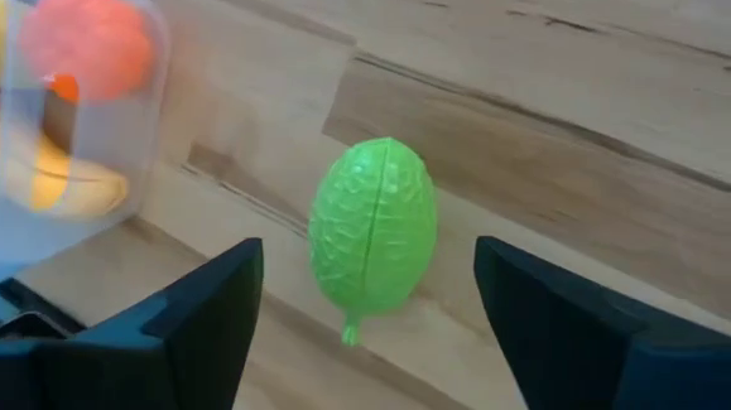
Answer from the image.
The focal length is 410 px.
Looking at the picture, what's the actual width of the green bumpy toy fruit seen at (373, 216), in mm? 47 millimeters
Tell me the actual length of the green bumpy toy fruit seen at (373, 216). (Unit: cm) 6.7 centimeters
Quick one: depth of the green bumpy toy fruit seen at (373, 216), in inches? 5.7 inches
